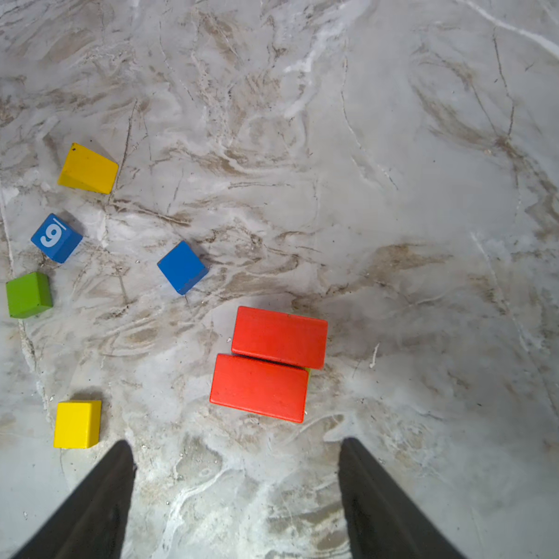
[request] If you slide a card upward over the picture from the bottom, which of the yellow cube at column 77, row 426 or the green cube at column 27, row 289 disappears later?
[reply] The green cube.
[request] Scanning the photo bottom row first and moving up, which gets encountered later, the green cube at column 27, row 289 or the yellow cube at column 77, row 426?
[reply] The green cube.
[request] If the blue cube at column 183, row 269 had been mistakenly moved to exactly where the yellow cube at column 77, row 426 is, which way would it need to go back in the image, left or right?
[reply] Right.
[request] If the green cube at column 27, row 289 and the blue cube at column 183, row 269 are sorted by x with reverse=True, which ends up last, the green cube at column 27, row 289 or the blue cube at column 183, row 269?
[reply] The green cube.
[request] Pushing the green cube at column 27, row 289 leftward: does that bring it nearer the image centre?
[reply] No.
